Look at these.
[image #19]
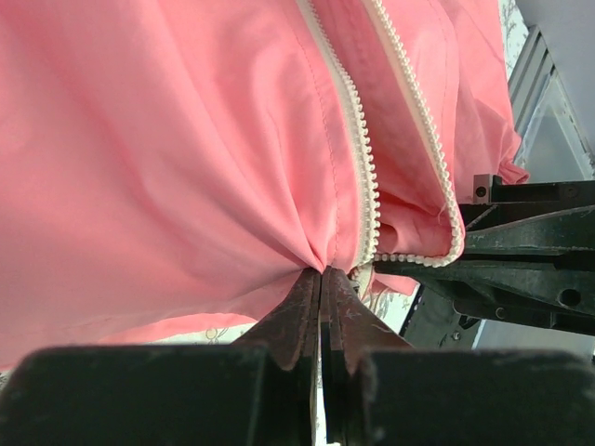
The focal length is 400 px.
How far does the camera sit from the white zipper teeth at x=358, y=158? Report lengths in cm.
13.4 centimeters
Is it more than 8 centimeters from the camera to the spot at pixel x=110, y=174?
yes
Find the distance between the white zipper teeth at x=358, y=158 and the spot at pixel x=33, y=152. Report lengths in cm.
13.6 centimeters
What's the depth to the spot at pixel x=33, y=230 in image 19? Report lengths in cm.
17.6 centimeters
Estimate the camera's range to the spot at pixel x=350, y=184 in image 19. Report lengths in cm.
13.3 centimeters
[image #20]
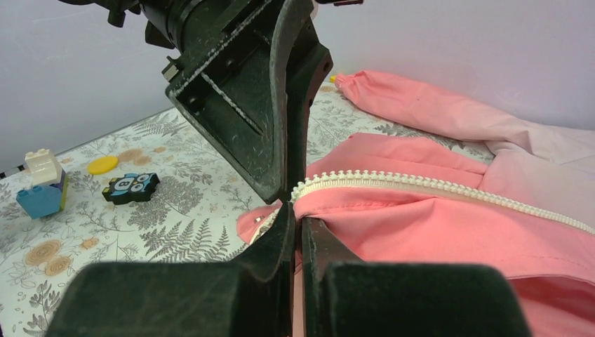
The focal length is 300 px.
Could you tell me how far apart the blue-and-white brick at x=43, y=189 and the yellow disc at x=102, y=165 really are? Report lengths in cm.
12.1 centimeters
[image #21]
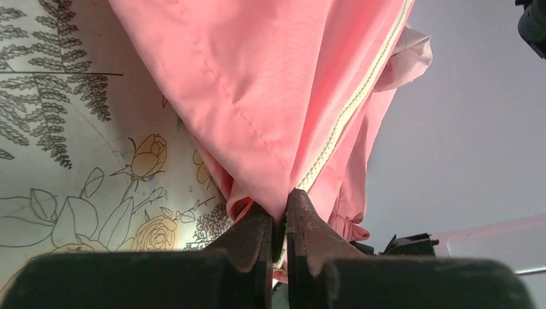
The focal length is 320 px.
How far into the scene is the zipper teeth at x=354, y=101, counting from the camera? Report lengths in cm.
19.1 centimeters
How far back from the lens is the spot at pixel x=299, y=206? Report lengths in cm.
11.4 centimeters
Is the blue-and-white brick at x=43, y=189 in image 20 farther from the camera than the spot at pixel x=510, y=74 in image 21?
no
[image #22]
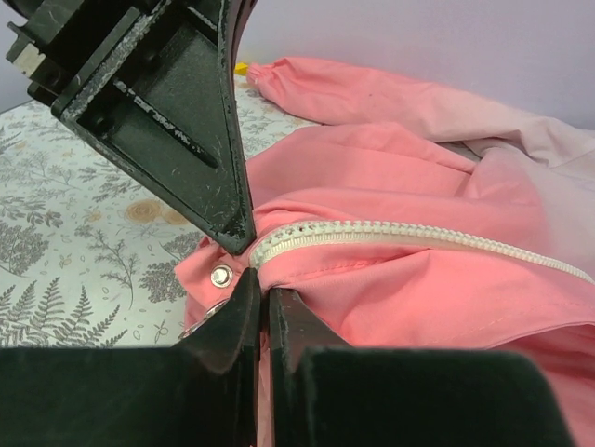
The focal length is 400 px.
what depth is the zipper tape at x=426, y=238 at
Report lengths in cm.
13.8 centimeters
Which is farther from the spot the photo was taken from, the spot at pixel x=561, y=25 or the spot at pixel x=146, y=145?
the spot at pixel x=561, y=25
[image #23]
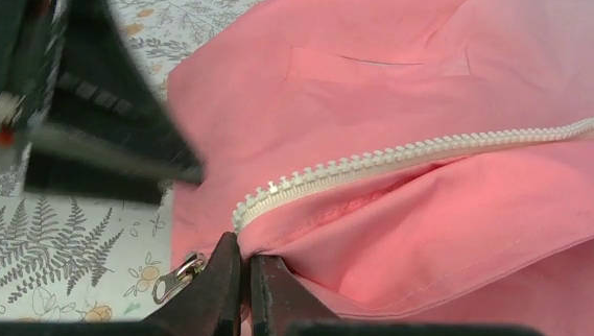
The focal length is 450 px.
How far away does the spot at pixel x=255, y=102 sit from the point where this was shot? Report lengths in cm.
37.7 centimeters
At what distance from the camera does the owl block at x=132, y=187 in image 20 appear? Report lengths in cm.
44.4 centimeters
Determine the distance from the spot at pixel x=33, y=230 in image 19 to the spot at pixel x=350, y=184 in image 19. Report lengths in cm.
13.5 centimeters
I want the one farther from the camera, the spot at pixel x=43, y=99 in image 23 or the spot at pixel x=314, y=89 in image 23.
the spot at pixel x=314, y=89 in image 23
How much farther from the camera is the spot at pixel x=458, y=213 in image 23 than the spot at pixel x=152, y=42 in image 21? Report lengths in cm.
3.2 centimeters
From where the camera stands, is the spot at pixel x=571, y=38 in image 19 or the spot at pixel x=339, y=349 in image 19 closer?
the spot at pixel x=339, y=349 in image 19
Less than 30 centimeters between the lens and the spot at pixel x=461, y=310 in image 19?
yes
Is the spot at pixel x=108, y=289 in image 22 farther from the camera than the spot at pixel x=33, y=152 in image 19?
yes
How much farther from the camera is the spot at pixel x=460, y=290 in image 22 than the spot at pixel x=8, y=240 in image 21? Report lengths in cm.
4.6 centimeters
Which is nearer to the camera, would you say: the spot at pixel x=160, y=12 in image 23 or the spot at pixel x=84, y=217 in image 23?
the spot at pixel x=84, y=217 in image 23
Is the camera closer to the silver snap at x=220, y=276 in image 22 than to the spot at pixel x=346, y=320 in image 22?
no
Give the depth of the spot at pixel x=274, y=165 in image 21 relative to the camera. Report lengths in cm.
12.6 centimeters
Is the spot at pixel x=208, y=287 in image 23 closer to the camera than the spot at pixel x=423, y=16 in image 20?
yes
